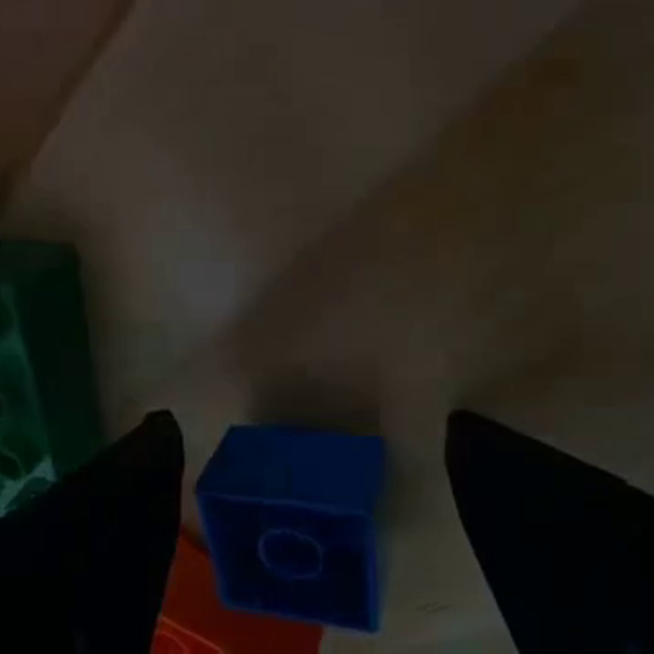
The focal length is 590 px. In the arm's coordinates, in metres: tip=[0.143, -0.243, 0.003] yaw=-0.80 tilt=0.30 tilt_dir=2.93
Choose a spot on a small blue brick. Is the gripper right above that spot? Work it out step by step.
Small blue brick: pixel (289, 484)
Spot straight below the gripper: (329, 405)
Error right in the image: about -0.005 m
Error up in the image: about -0.009 m
Image right, in the arm's axes = (cos(yaw), sin(yaw)) = (cos(-0.80), sin(-0.80)) = (0.697, -0.717)
Image up, in the arm's axes = (-sin(yaw), cos(yaw)) = (0.717, 0.697)
Move = error right * image right + error up * image up = -0.005 * (0.697, -0.717) + (-0.009) * (0.717, 0.697) = (-0.010, -0.003) m
New position = tip + move = (0.143, -0.243) + (-0.010, -0.003) = (0.133, -0.246) m
Length of the move = sqrt((-0.010)^2 + (-0.003)^2) = 0.010 m
Lined up (within 0.02 m)? 0.010 < 0.02, so yes
